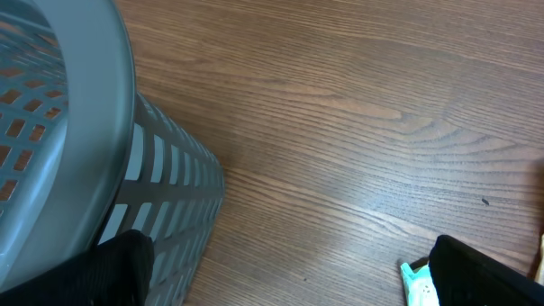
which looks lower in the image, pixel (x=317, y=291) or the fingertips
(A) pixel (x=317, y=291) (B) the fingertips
A
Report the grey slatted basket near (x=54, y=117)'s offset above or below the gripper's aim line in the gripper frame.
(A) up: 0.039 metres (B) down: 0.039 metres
B
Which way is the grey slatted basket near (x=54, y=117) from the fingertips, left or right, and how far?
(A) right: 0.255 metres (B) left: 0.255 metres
B
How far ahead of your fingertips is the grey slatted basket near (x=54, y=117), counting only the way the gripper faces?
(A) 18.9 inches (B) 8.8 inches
B
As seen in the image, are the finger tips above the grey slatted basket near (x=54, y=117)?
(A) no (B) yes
A
